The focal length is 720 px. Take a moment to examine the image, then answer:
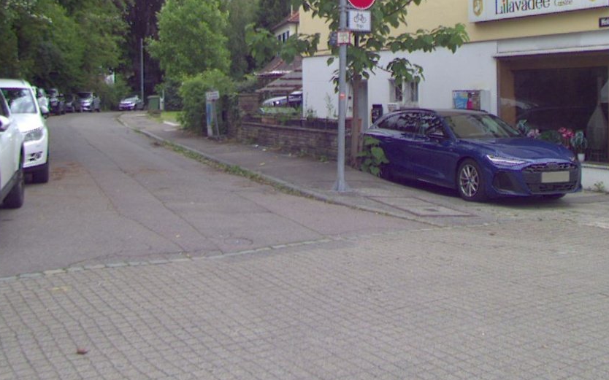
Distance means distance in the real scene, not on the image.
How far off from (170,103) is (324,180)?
3406 centimetres

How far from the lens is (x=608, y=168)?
44.1 ft

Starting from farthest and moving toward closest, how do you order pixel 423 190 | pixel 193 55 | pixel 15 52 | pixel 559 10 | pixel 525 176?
pixel 193 55, pixel 15 52, pixel 559 10, pixel 423 190, pixel 525 176

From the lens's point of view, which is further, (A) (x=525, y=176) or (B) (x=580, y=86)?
(B) (x=580, y=86)

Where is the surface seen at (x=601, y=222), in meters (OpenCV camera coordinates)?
(3.97, 0.39, 9.93)

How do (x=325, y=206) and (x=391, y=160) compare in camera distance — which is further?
(x=391, y=160)

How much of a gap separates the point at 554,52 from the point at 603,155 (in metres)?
2.11

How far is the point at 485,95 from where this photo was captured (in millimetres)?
15562

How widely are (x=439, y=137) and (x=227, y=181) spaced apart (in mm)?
3712

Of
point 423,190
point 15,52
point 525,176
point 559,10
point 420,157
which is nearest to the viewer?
point 525,176

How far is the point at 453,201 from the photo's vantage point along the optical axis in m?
10.9

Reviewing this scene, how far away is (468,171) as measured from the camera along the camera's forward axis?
11820mm

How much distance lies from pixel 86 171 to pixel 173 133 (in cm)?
1034

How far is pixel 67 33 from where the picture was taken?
45040 millimetres

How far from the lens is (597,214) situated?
10.7 meters

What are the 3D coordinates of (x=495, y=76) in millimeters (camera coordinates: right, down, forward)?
(4127, -2366, 15568)

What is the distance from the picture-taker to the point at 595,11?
13.2m

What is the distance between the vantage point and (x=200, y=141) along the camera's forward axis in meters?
20.1

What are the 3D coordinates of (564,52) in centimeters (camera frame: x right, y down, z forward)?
(506, -258, 1398)

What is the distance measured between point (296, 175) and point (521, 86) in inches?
364

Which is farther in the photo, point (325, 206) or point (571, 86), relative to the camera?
point (571, 86)

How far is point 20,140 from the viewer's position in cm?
897

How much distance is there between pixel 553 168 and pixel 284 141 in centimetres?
736
